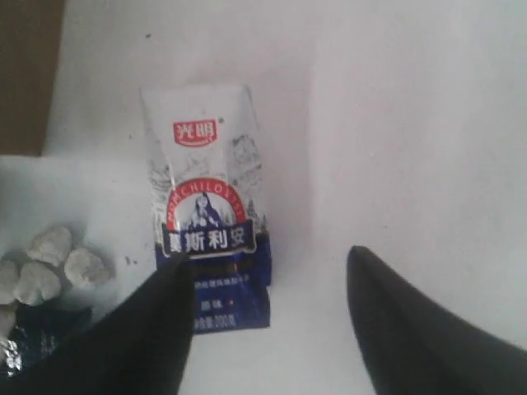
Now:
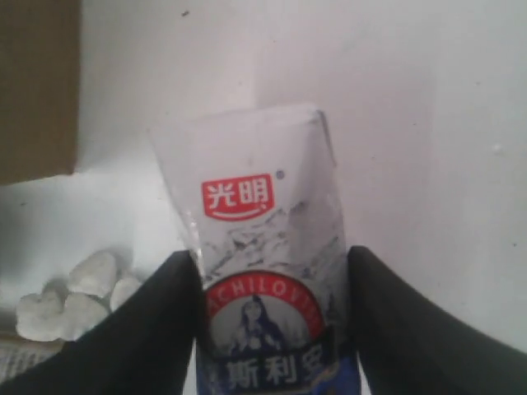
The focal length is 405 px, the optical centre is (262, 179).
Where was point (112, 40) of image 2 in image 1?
[83, 50]
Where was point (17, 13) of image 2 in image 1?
[9, 20]
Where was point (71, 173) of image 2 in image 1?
[36, 157]
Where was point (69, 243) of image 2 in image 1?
[29, 217]
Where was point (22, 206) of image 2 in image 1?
out of view
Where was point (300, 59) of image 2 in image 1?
[236, 78]
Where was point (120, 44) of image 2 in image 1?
[90, 53]
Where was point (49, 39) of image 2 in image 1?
[30, 43]
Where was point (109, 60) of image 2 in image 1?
[80, 65]
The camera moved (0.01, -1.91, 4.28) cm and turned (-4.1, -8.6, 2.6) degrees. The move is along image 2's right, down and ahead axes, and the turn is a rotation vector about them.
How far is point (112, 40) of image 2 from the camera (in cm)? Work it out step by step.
In image 1: (83, 50)
Lens distortion: small
With the camera's turn undone = (83, 50) rotated by (4.1, 8.6, -2.6) degrees = (142, 32)
Shift in x = 142 - 112 = 30 px
Pixels from centre = 142 - 262 = -120 px
Depth = (focal length × move right - pixels from centre × move ahead) / shift = (405 × 0.01 - (-120) × 4.28) / 30 = (4.05 - (-513.6)) / 30 = 517.65 / 30 = 17.3 cm
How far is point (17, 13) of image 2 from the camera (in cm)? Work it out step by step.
In image 1: (9, 20)
Lens distortion: small
With the camera's turn undone = (9, 20) rotated by (4.1, 8.6, -2.6) degrees = (74, 10)
Shift in x = 74 - 17 = 57 px
Pixels from centre = 74 - 262 = -188 px
Depth = (focal length × move right - pixels from centre × move ahead) / shift = (405 × 0.01 - (-188) × 4.28) / 57 = (4.05 - (-804.64)) / 57 = 808.69 / 57 = 14.2 cm
